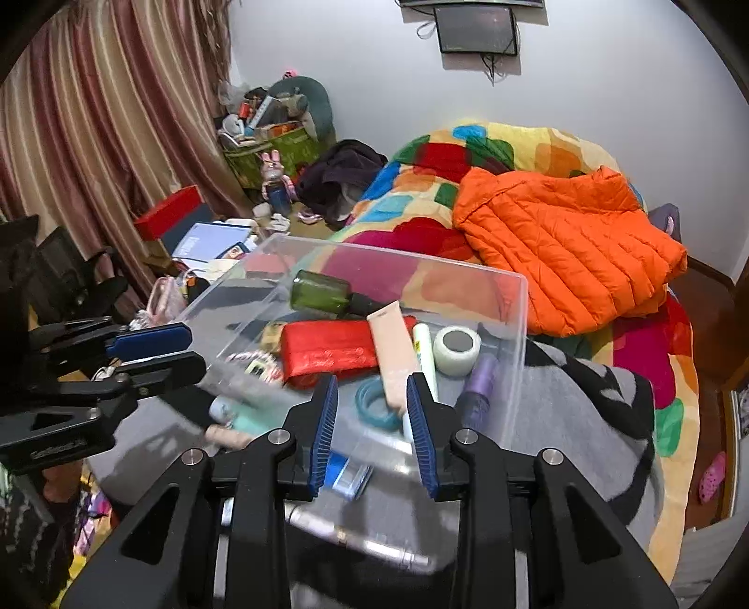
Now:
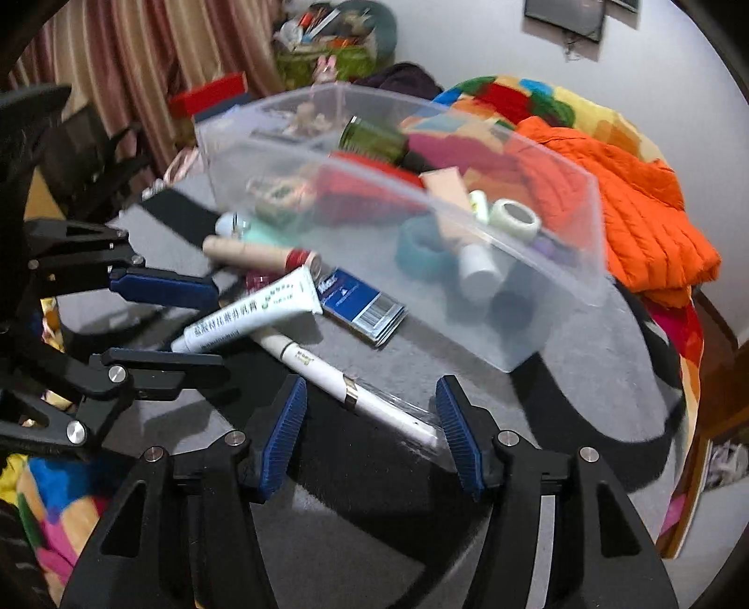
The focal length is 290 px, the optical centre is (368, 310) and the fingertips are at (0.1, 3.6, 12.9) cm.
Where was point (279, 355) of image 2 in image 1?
[287, 520]
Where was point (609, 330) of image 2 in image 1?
[562, 419]
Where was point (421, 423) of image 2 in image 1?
[394, 550]
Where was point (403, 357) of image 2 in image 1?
[376, 502]
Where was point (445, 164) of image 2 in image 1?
[389, 296]
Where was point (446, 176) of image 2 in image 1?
[390, 316]
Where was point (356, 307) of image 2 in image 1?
[333, 475]
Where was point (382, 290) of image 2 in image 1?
[350, 454]
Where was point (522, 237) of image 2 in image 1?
[462, 371]
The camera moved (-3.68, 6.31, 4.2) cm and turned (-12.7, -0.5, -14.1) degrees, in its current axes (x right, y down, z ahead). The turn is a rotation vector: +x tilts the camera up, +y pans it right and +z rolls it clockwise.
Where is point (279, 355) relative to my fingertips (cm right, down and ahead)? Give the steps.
In image 1: (287, 520)
Lens distortion: too large to triangulate
Estimated depth ≈ 13.0 cm
Right of the camera ≈ -4.2 cm
Down from the camera ≈ 2.1 cm
From the fingertips = (right, down, depth) − fingertips = (-4.2, 2.1, 13.0) − (0.1, 3.6, 12.9) = (-4.3, -1.5, 0.1) cm
Between the fingers? maybe
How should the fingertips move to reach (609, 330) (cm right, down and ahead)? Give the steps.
In image 1: (562, 419)
Lens distortion: too large to triangulate
Estimated depth ≈ 15.0 cm
Right of the camera ≈ 16.9 cm
Down from the camera ≈ 1.4 cm
From the fingertips = (right, down, depth) − fingertips = (16.9, 1.4, 15.0) − (0.1, 3.6, 12.9) = (16.8, -2.2, 2.1) cm
Between the fingers? no
